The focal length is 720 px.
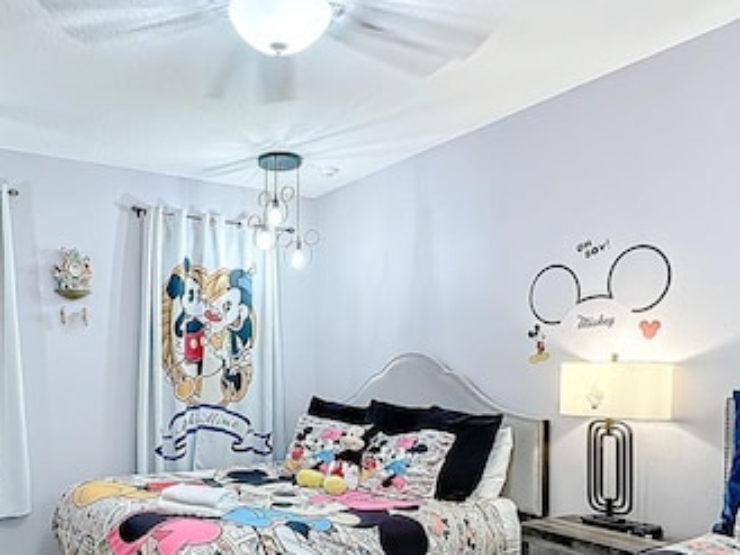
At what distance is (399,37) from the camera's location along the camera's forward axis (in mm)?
2936

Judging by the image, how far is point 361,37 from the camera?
2927 millimetres

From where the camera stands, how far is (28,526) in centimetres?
419

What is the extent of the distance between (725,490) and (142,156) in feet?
12.1

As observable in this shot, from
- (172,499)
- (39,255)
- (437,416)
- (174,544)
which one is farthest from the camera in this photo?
(39,255)

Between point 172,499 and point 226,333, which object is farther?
point 226,333

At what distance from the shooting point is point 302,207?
550 centimetres

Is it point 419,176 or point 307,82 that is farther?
point 419,176

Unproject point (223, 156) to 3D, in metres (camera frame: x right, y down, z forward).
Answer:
(-0.91, -0.73, 4.56)

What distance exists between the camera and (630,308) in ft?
10.5

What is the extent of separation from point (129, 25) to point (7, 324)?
7.24 feet

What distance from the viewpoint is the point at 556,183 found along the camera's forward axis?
3603 millimetres

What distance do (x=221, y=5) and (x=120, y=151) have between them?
2.04 m

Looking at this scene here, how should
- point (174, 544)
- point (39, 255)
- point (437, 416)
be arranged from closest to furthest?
point (174, 544)
point (437, 416)
point (39, 255)

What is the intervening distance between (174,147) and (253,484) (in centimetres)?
204

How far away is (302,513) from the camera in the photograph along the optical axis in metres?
2.97

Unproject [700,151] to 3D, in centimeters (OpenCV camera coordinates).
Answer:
(134, -50, 300)

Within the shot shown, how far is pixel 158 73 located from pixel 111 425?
2.37m

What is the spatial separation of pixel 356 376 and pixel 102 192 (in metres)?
2.05

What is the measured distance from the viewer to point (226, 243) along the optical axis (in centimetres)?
503

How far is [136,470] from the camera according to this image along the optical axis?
4526mm

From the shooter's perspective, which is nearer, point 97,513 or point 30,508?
point 97,513

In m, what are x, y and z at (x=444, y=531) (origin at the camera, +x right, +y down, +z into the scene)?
(0.32, 1.10, 3.01)
